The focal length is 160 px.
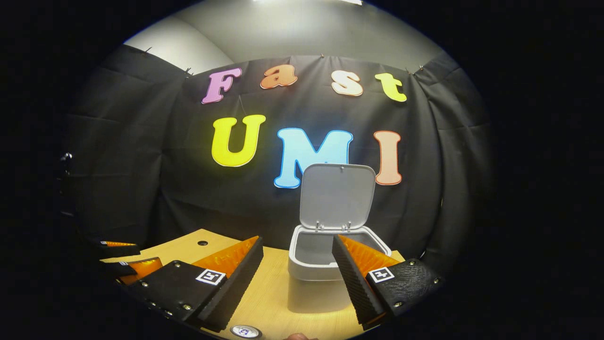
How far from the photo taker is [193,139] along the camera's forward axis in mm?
685

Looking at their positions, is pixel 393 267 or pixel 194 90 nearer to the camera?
pixel 393 267

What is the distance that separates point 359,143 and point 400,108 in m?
0.41

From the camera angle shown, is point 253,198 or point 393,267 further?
point 253,198

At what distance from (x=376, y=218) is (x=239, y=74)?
121.6 centimetres

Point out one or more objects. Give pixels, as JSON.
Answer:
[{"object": "pop can", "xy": [246, 331]}, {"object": "bin", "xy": [325, 264]}, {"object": "table", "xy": [273, 302]}]

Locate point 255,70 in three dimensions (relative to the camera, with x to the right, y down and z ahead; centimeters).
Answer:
(-27.8, -74.1, 70.5)

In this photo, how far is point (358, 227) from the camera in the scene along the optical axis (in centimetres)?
37.7

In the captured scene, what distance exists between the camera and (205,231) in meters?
0.65

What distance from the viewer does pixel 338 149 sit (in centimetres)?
66.3

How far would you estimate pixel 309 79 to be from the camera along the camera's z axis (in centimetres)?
69.8

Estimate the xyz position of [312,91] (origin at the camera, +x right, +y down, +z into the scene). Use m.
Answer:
(0.070, -0.495, 0.694)

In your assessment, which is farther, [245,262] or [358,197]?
[358,197]

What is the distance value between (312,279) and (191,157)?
2.793ft

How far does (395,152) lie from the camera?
639 mm

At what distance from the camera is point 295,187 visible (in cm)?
67.0

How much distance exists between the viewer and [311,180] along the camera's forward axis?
36.7cm

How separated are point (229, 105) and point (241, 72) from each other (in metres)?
0.30
